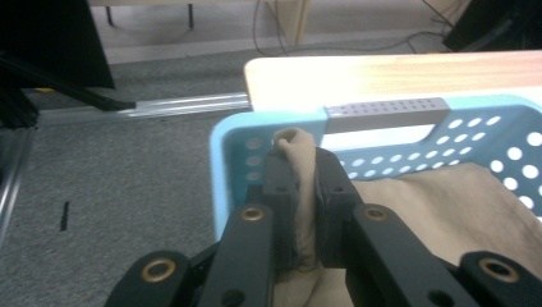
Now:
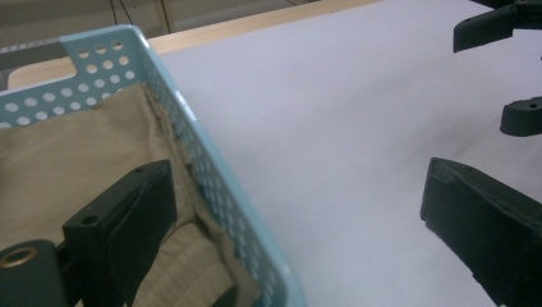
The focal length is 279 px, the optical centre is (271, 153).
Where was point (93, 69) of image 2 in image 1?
[443, 140]
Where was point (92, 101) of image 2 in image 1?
[404, 169]
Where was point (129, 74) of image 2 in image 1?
[465, 150]
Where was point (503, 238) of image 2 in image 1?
on the gripper
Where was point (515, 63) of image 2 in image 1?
out of view
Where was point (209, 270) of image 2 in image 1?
out of view
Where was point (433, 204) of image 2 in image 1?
on the gripper
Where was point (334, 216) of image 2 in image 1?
out of view
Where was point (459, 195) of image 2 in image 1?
on the gripper
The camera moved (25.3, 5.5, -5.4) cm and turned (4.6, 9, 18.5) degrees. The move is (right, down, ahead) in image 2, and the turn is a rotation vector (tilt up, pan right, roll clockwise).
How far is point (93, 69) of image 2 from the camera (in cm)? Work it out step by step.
In image 1: (443, 140)
Lens distortion: small
Without the rotation = (443, 140) rotated by (-4.6, -9, -18.5) degrees = (379, 119)
Disparity in x = 379 - 93 = 286 px
Pixels from centre = 379 - 271 = 108 px
Depth = (focal length × move right - pixels from centre × move ahead) / disparity = (279 × 25.3 - 108 × (-5.4)) / 286 = (7058.7 - (-583.2)) / 286 = 7641.9 / 286 = 26.7 cm
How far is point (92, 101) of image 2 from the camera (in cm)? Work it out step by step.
In image 1: (404, 169)
Lens distortion: small
Without the rotation = (404, 169) rotated by (-4.6, -9, -18.5) degrees = (356, 156)
Disparity in x = 356 - 92 = 264 px
Pixels from centre = 356 - 271 = 85 px
Depth = (focal length × move right - pixels from centre × move ahead) / disparity = (279 × 25.3 - 85 × (-5.4)) / 264 = (7058.7 - (-459)) / 264 = 7517.7 / 264 = 28.5 cm
